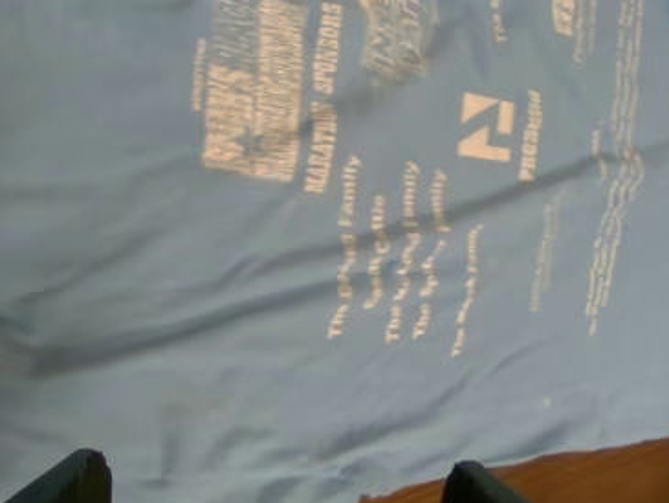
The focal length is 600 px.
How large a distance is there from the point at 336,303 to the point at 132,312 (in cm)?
11.2

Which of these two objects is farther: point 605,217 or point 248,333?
point 605,217

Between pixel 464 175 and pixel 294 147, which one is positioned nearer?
pixel 294 147

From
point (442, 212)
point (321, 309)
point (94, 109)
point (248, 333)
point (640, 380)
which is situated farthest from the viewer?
point (640, 380)

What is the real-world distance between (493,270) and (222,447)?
201mm

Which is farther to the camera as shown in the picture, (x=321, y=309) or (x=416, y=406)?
(x=416, y=406)

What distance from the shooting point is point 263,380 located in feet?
1.04

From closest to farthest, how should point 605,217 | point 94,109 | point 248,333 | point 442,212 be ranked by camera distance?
point 94,109 → point 248,333 → point 442,212 → point 605,217

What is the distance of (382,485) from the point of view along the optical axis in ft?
1.20

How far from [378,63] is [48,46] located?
168mm

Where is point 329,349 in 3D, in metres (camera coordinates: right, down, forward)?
(-0.004, 0.055, 0.335)

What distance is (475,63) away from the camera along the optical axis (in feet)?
1.19

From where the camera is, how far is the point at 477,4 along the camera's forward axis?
357mm

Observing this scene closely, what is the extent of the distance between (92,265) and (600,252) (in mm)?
344

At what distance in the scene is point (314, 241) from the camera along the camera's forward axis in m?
0.32

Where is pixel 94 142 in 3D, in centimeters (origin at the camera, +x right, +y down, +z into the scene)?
(-10.8, -4.9, 26.0)

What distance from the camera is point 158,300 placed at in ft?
0.93

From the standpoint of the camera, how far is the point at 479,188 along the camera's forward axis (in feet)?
1.23

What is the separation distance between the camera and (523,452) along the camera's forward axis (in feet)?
1.40

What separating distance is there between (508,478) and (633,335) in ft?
0.49

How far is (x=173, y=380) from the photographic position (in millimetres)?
292

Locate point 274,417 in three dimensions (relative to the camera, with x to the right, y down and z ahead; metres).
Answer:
(-0.034, 0.091, 0.323)

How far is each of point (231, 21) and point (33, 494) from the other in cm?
25.6
